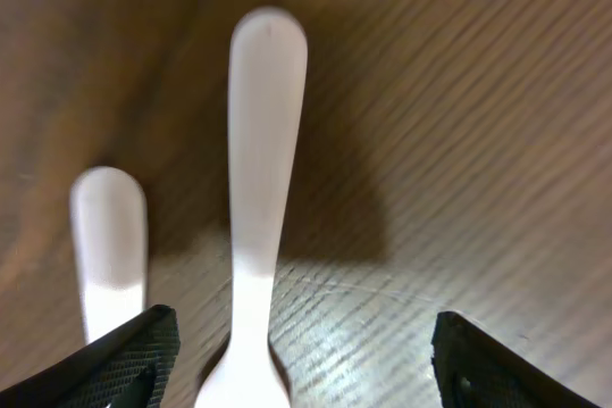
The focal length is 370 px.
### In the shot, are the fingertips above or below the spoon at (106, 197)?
Below

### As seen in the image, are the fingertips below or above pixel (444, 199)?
Below

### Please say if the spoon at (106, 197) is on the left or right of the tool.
Left

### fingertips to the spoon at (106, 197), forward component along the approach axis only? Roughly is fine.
Approximately 0.04 metres

